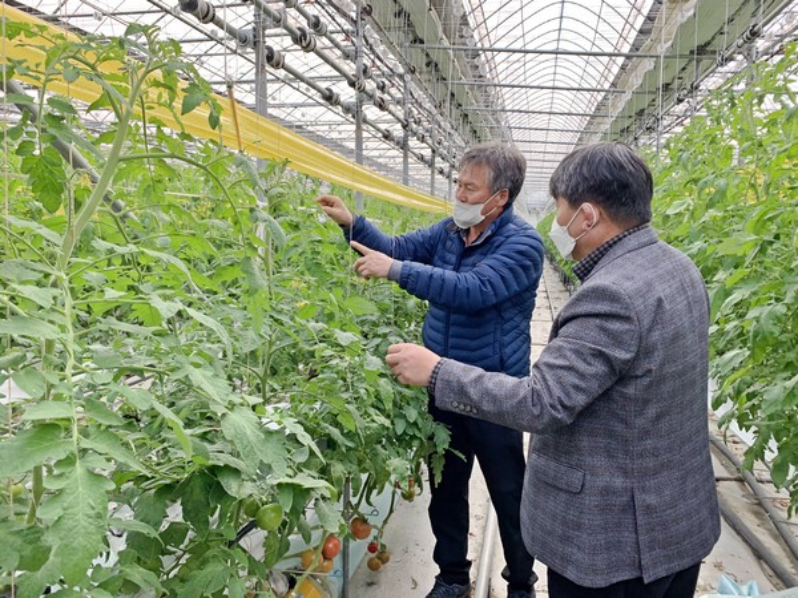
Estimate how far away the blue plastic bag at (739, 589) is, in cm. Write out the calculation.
Opposite edges: (717, 584), (759, 587)
Real size ≈ 11.6 cm
Apparent size = √((759 − 717)² + (587 − 584)²) = 42 px
Focal length ≈ 640 px
Depth = focal length × real size / apparent size = 640 × 11.6 / 42 = 176.8 cm
